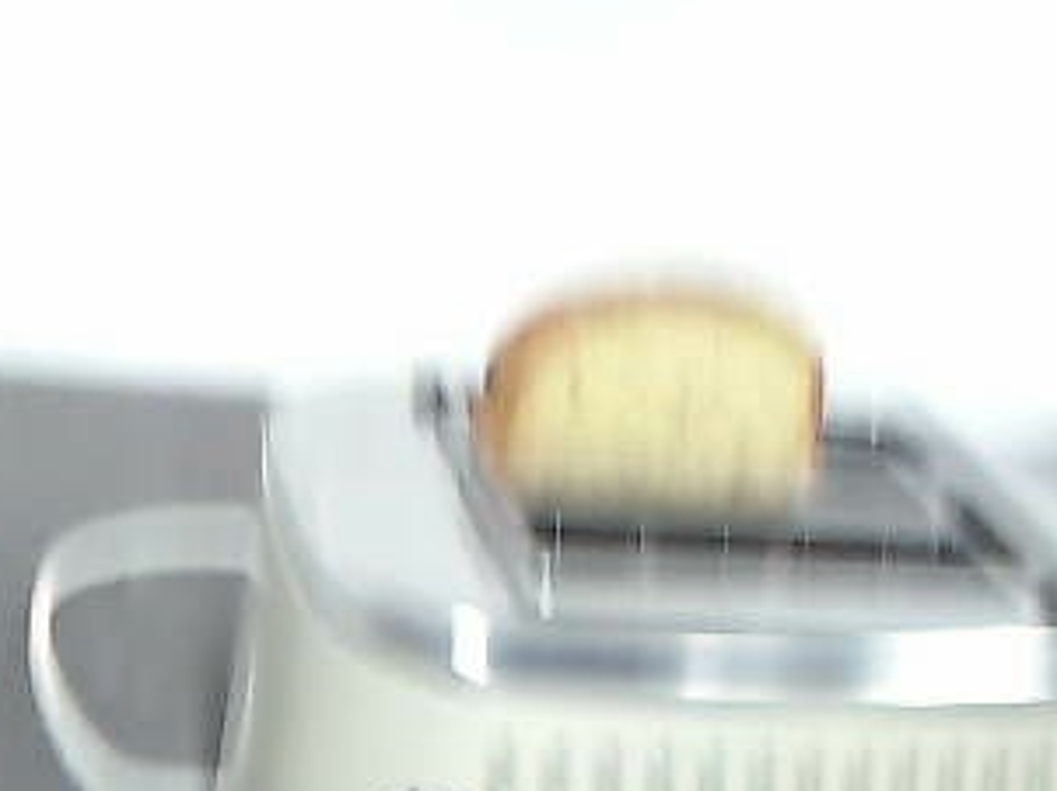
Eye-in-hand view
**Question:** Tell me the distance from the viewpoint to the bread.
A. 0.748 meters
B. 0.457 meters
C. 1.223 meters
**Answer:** B.

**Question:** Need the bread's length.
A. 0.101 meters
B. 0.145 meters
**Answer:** A.

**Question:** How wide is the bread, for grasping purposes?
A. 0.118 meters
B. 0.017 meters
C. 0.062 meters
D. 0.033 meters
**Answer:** C.

